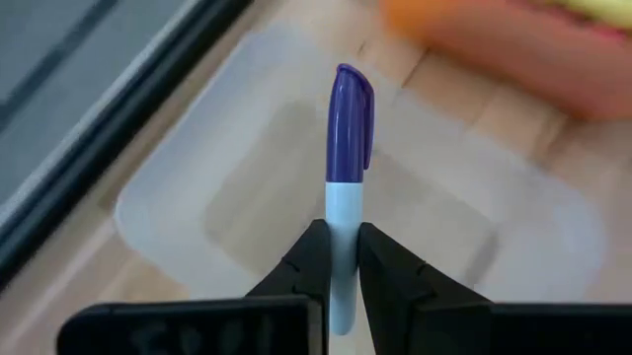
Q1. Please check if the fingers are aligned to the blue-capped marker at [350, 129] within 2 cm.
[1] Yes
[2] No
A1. [2]

